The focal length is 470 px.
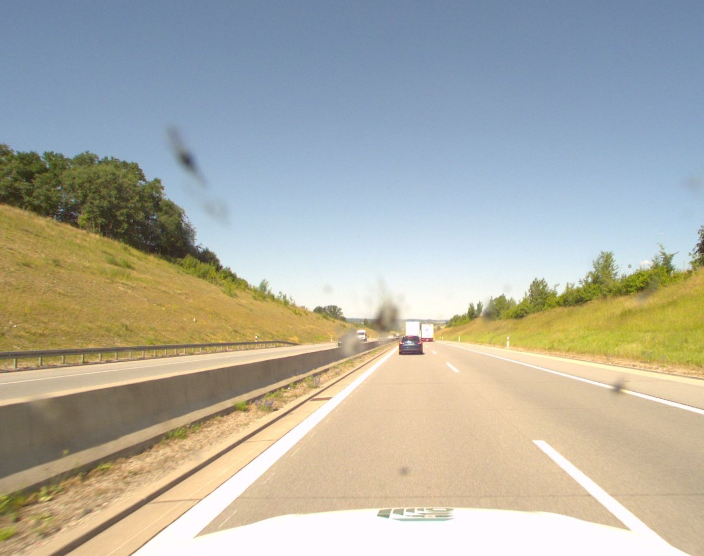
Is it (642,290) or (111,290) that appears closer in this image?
(642,290)

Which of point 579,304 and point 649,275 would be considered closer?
point 649,275

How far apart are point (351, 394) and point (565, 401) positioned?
17.1 ft

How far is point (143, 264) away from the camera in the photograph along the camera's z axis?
7839 cm

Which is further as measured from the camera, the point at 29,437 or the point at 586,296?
the point at 586,296

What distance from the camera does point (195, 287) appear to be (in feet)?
266

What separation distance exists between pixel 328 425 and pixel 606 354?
879 inches

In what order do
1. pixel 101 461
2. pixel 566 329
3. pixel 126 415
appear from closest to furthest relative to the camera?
pixel 101 461, pixel 126 415, pixel 566 329

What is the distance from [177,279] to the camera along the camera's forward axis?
80724 mm

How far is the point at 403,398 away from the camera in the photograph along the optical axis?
10670 millimetres

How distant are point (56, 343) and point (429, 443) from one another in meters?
27.7

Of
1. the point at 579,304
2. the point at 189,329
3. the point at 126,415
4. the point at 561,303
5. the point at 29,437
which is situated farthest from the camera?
the point at 561,303

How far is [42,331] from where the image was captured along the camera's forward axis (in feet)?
93.3

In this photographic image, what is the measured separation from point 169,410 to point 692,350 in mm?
20158

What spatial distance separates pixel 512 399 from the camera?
9934 mm

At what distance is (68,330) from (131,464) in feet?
95.0

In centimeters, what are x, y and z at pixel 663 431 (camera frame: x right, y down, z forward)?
(469, 226, 626)

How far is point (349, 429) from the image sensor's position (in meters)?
7.33

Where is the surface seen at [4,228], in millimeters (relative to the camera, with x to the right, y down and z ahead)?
(-34826, -4575, 53448)

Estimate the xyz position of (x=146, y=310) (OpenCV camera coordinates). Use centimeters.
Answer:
(-1873, 327, 4630)

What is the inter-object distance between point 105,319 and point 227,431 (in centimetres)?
3350

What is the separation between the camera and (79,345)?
2919 centimetres

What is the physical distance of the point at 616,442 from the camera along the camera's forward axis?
5.78m
